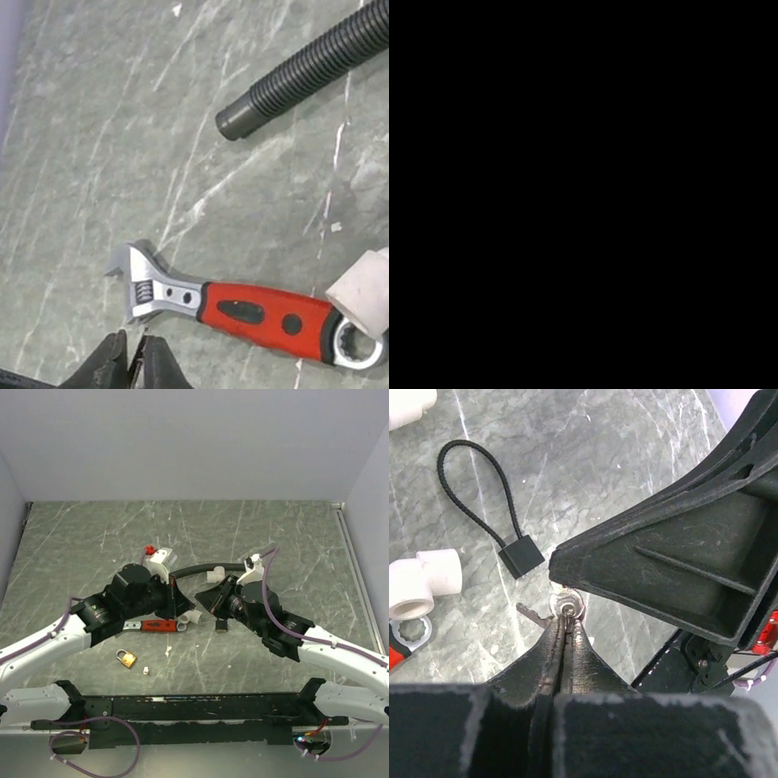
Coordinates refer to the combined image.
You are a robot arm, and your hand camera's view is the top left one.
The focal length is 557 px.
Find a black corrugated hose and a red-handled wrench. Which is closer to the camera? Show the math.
Black corrugated hose: at (358, 45), depth ≈ 30.9 cm
Red-handled wrench: at (255, 313), depth ≈ 34.3 cm
Depths: 30.9 < 34.3
Answer: black corrugated hose
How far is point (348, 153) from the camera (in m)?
0.324
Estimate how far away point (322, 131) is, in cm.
34.0
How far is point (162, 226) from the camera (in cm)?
44.9
